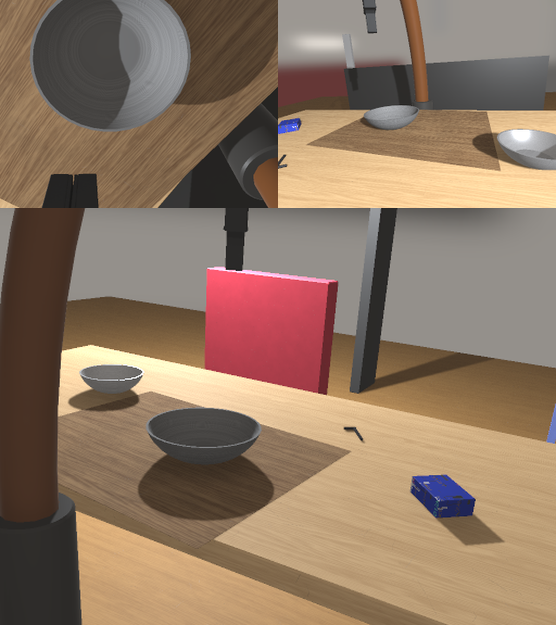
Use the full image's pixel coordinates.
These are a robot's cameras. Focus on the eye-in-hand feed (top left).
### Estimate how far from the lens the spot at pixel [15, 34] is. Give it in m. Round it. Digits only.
0.33

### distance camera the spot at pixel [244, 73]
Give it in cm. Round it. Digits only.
38

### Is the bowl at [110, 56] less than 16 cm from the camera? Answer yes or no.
no

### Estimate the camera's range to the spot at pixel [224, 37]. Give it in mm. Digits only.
359

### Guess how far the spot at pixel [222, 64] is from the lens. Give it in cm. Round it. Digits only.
37

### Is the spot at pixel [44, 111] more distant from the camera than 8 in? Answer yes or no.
yes

